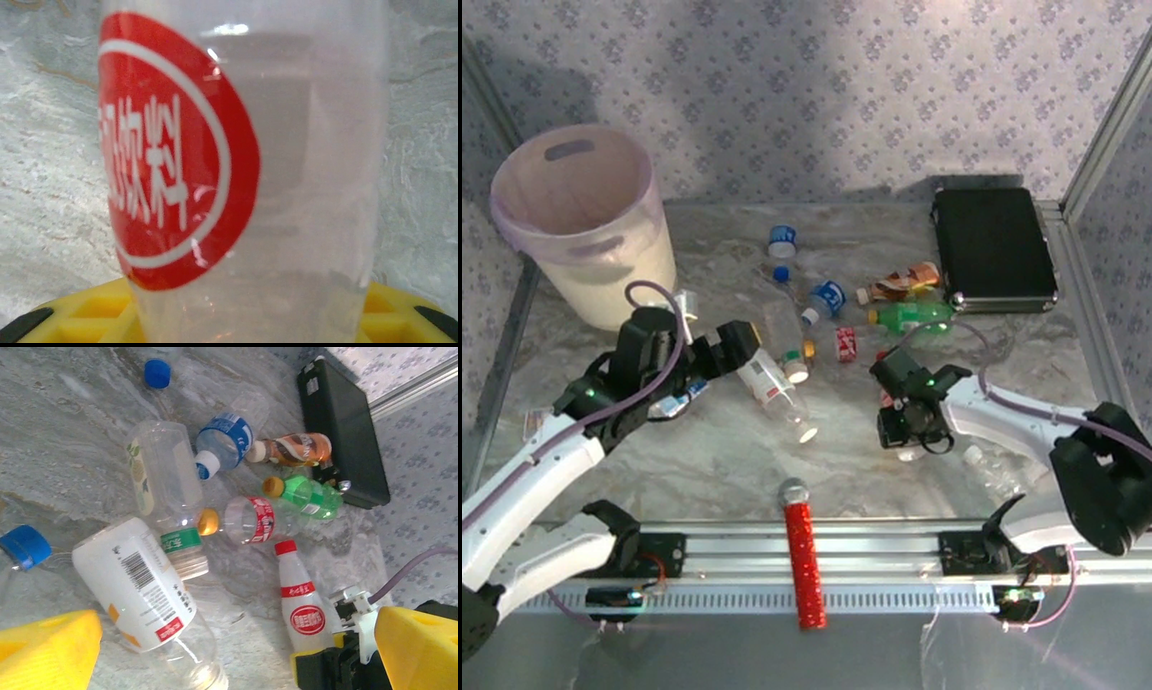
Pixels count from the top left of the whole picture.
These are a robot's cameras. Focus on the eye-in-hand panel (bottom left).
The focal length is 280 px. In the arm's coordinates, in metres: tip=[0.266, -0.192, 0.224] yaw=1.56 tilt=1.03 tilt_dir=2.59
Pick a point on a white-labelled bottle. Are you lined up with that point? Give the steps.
White-labelled bottle: at (135, 590)
Spot straight below the gripper: (80, 626)
Gap right in the image ≈ 0.020 m
Gap up in the image ≈ 0.026 m
Image right, in the arm's axes = (cos(yaw), sin(yaw)) = (cos(1.56), sin(1.56)) = (0.011, 1.000)
Image up, in the arm's axes = (-sin(yaw), cos(yaw)) = (-1.000, 0.011)
Move = gap right × image right + gap up × image up = 0.020 × (0.011, 1.000) + 0.026 × (-1.000, 0.011) = (-0.026, 0.020) m
Goal = tip + move = (0.266, -0.192) + (-0.026, 0.020) = (0.240, -0.172) m
Length of the move = √((-0.026)² + 0.020²) = 0.033 m
Lined up (within 0.02 m)? 0.033 ≥ 0.02, so no
